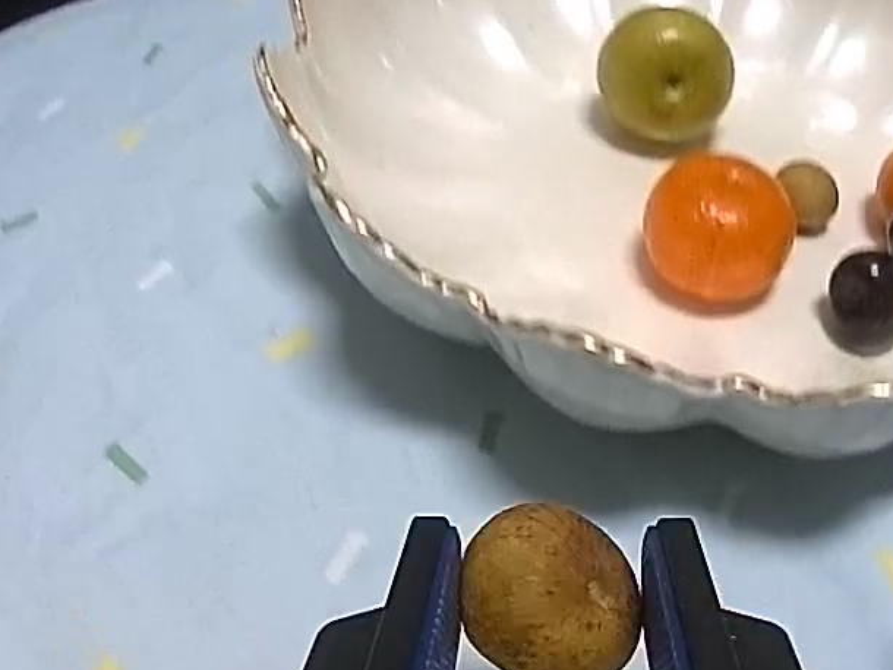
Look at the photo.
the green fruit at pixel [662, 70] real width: 0.047 metres
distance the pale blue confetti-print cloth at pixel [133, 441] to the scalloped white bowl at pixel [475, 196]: 0.132 metres
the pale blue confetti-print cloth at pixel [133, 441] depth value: 0.220 metres
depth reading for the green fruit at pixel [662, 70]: 0.291 metres
